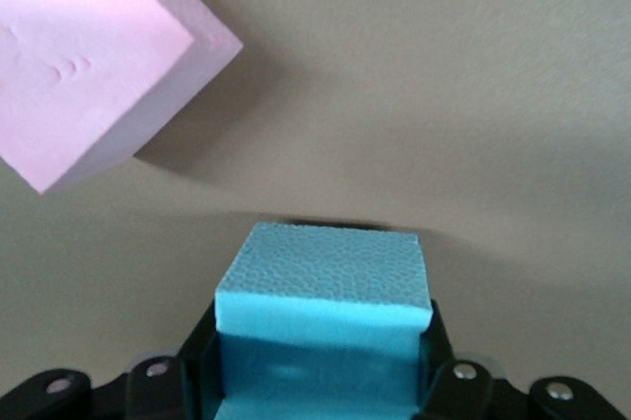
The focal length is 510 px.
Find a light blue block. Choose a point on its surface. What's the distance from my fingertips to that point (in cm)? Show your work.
Where the fingertips would meet: at (324, 340), depth ≈ 16.4 cm
Light blue block: at (324, 306), depth ≈ 13.6 cm
Forward = object depth - fingertip depth = 13.6 - 16.4 = -2.8 cm
Right of the fingertips ≈ 0.2 cm
Down from the fingertips ≈ -2.0 cm
Total distance = sqrt(forward^2 + right^2 + down^2) = sqrt((-2.8)^2 + 0.2^2 + (-2.0)^2) = 3.4 cm
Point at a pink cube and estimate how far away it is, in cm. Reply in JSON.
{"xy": [73, 43], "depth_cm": 13.3}
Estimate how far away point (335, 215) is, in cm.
20.3
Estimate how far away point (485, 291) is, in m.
0.209
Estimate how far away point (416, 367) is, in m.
0.139
